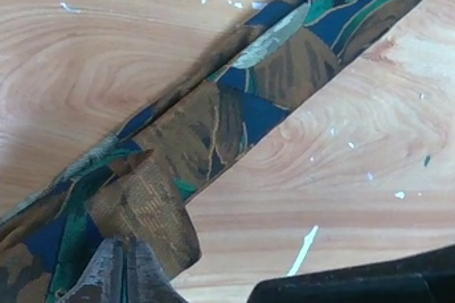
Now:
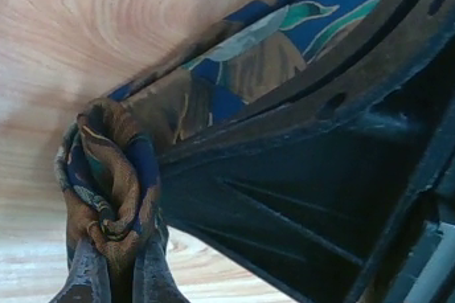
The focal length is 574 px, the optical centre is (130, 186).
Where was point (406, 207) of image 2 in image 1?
moved
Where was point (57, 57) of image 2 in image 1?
out of view
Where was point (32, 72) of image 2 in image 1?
out of view
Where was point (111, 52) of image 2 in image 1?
out of view
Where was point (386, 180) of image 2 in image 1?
out of view
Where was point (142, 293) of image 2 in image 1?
on the gripper
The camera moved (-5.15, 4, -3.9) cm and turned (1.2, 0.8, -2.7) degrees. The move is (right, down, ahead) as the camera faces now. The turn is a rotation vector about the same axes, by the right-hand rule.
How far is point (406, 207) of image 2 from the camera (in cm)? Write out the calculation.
Same point in image 1: it moved, so can't triangulate
Estimated depth ≈ 13.4 cm
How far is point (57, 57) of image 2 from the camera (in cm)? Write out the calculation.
Same point in image 1: out of view, so can't triangulate
Estimated depth ≈ 19.2 cm
